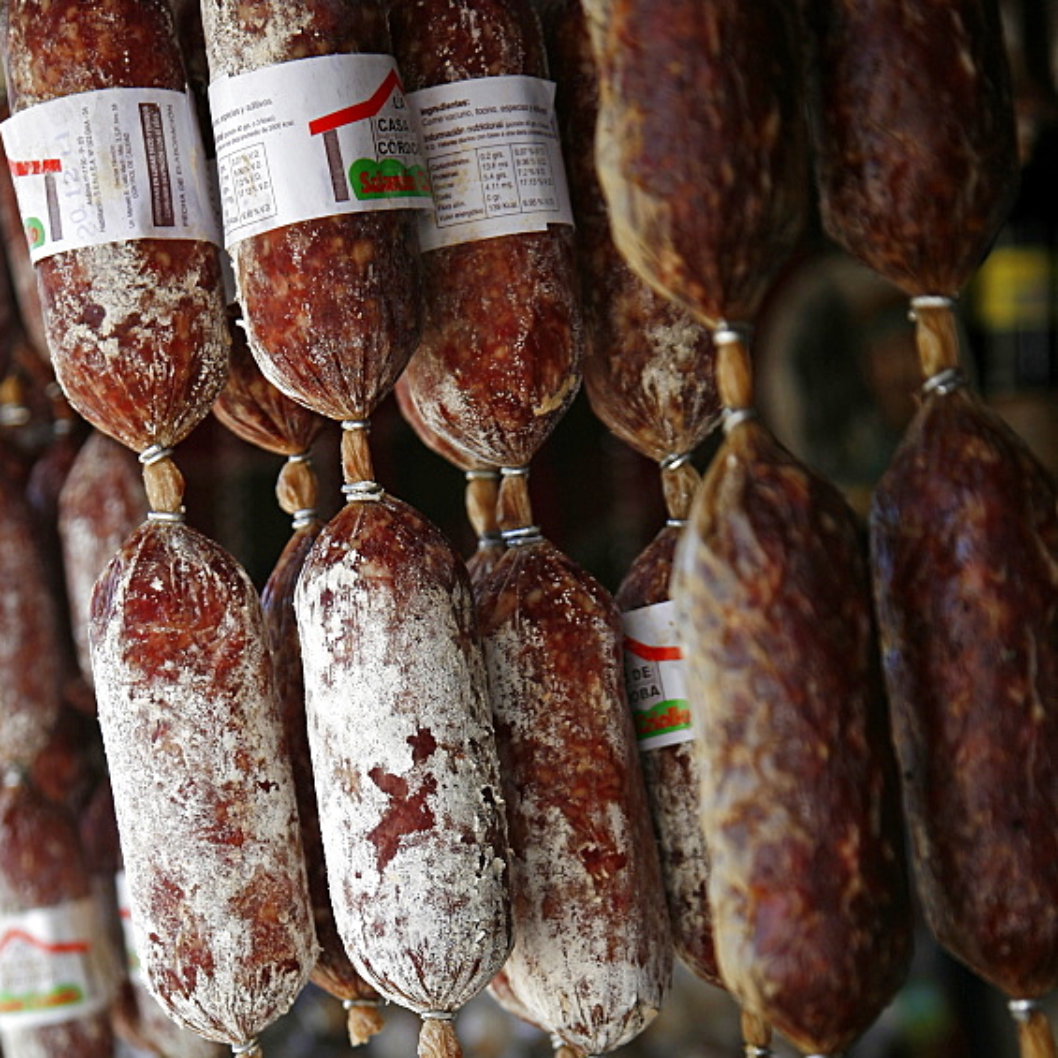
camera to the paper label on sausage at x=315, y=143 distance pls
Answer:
approx. 23.9 inches
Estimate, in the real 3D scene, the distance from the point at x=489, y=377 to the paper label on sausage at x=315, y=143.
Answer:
approx. 2.8 inches
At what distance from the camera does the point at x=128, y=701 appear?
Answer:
approx. 25.0 inches
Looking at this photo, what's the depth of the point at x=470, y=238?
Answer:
approx. 24.8 inches
